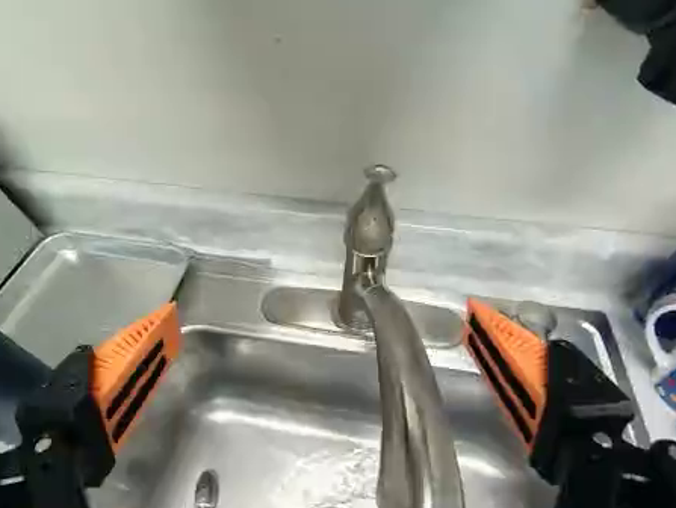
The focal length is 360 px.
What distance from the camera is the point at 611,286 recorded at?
48.6 cm

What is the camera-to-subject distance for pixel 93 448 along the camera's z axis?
116 millimetres

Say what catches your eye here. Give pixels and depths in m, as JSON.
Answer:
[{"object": "tray", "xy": [96, 292], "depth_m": 0.494}]

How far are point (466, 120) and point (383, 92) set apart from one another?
0.087 m

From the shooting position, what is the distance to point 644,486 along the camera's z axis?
0.360 ft

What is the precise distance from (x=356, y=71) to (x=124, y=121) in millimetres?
283

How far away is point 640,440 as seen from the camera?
0.402 metres

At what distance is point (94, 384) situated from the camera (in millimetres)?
121

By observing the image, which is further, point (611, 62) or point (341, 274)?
point (341, 274)

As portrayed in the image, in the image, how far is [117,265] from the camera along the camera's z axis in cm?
51.8

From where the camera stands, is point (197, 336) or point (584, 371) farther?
point (197, 336)

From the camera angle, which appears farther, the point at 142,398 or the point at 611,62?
the point at 611,62

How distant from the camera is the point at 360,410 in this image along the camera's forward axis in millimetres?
572

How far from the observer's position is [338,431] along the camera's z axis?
582 mm

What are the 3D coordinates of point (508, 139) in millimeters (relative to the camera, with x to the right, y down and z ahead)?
(173, -116, 368)

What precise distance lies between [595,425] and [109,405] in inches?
6.15

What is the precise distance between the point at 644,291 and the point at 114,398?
1.795 ft

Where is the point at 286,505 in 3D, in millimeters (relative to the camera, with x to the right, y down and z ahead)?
(-75, 361, 543)
